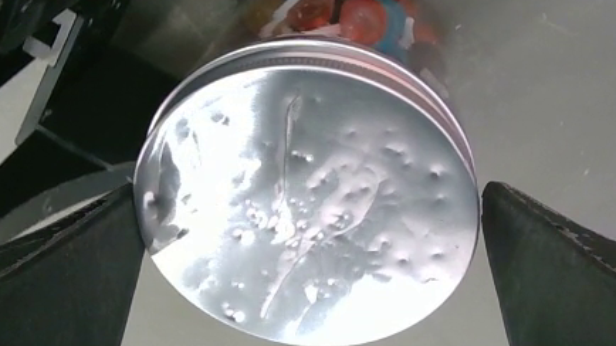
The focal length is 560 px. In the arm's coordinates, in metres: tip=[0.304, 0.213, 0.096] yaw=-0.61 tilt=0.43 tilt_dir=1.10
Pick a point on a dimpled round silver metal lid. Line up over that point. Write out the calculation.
Dimpled round silver metal lid: at (308, 210)
Spot straight below the gripper: (315, 194)
Gap right in the image ≈ 0.000 m
Gap up in the image ≈ 0.006 m, after correcting for the viewing angle (in raw pixels, the point is below the landing spot)
Image right, in the arm's axes = (cos(yaw), sin(yaw)) = (cos(-0.61), sin(-0.61)) = (0.820, -0.573)
Image up, in the arm's axes = (-sin(yaw), cos(yaw)) = (0.573, 0.820)
Move = gap right × image right + gap up × image up = 0.000 × (0.820, -0.573) + 0.006 × (0.573, 0.820) = (0.003, 0.005) m
Target = tip + move = (0.304, 0.213) + (0.003, 0.005) = (0.307, 0.218) m
Distance to move = √(0.003² + 0.005²) = 0.006 m
Already lined up (within 0.02 m)? 0.006 < 0.02, so yes
